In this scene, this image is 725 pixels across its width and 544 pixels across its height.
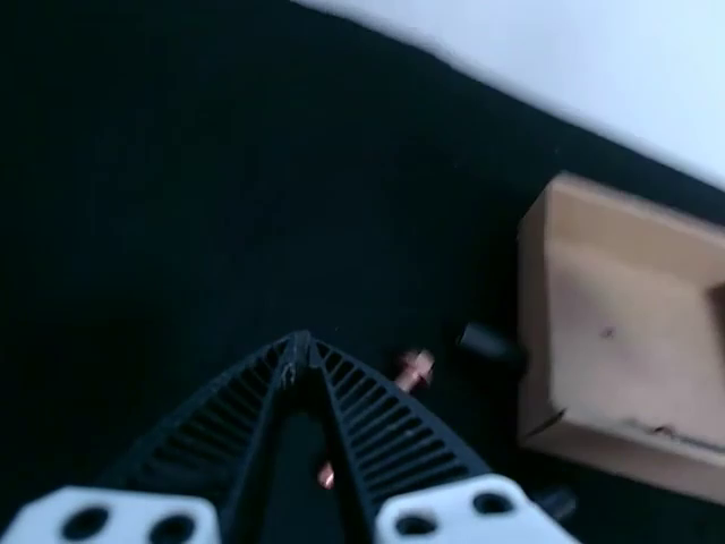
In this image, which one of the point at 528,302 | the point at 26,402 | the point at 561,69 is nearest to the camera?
the point at 26,402

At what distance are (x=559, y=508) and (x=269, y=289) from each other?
0.17 m

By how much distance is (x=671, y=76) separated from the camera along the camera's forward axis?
402mm

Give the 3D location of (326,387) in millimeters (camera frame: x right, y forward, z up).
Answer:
(-7, 107, -25)

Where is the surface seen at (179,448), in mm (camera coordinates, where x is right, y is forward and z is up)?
(-32, 90, -31)

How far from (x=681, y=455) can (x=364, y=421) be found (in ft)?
0.60

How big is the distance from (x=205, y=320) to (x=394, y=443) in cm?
17.4

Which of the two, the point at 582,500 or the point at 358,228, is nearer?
the point at 582,500

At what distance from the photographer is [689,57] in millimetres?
389

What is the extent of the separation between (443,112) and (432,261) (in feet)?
0.55

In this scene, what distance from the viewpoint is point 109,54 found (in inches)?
15.66

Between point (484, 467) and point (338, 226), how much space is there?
229mm

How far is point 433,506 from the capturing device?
7.7cm

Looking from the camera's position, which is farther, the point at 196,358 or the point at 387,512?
the point at 196,358

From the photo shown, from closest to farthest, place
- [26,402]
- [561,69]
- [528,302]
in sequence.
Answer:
[26,402] → [528,302] → [561,69]

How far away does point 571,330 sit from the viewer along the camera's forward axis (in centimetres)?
28.1

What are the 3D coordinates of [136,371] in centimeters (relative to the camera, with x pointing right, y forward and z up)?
(-9.8, 22.3, -4.4)

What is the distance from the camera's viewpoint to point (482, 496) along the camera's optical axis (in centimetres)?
8.0

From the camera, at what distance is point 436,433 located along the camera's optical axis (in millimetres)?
93

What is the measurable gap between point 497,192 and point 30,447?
11.67 inches

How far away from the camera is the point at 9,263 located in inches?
9.86

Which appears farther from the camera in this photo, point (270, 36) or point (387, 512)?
point (270, 36)

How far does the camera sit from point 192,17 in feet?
1.50
